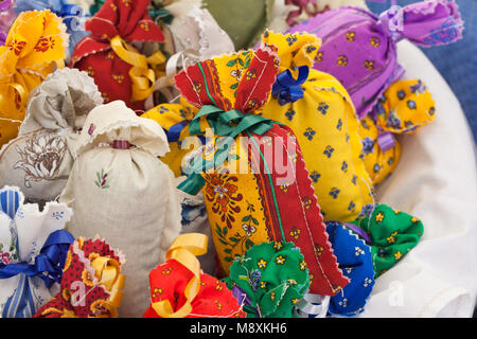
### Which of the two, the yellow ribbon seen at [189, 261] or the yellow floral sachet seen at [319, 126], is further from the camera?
The yellow floral sachet.

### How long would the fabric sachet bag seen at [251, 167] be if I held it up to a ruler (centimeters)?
15.1 cm.

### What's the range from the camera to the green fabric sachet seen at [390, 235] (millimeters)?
484 mm.

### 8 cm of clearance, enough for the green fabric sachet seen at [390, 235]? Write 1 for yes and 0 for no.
1

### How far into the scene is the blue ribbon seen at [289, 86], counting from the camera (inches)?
17.5 in.

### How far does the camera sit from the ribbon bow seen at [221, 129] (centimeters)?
42.3 cm.

